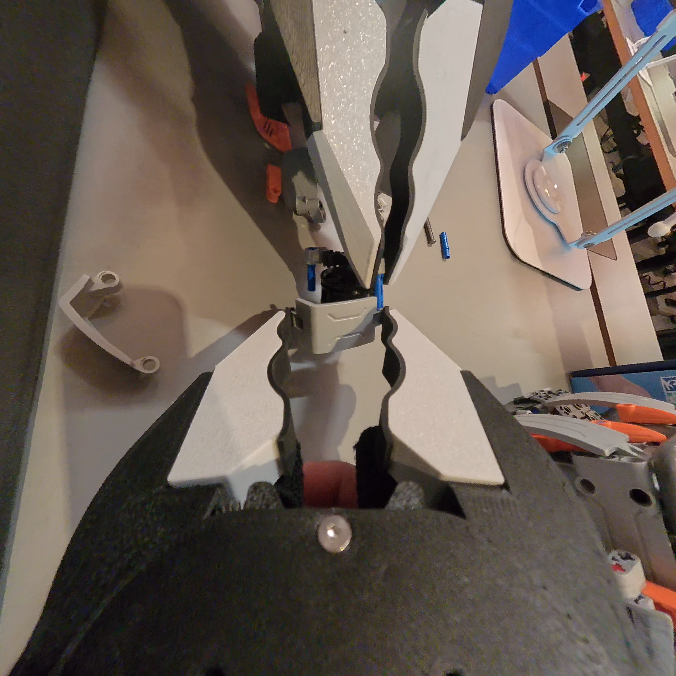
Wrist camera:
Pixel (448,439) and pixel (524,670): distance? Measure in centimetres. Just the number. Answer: 3.8
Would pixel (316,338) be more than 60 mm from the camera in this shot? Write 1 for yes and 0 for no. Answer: 1
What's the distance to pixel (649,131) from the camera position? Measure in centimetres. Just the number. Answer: 123.5
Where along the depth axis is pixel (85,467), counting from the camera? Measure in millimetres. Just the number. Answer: 115
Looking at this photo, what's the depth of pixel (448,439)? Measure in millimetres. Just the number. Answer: 71
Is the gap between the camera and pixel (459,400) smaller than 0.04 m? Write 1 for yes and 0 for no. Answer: 0
